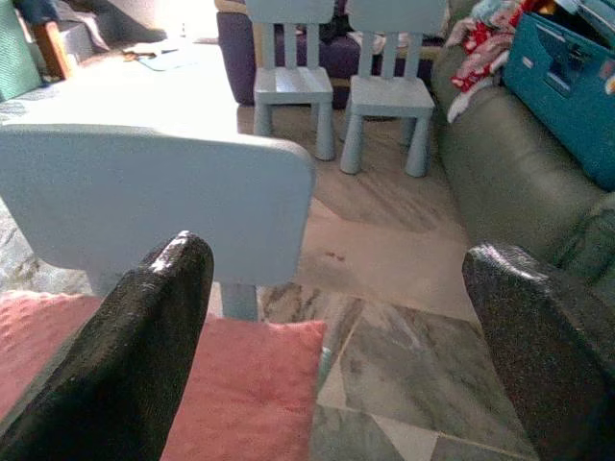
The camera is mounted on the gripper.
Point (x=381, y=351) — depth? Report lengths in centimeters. Depth: 94.1cm.
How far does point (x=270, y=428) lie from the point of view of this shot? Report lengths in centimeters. Depth: 37.5cm.
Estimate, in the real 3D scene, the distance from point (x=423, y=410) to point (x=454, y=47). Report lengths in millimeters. 1193mm or so.
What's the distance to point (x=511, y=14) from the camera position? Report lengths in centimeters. 108.8cm.
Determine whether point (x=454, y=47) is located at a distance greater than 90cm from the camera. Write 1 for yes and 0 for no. 1
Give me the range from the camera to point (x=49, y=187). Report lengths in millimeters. Approximately 435mm.
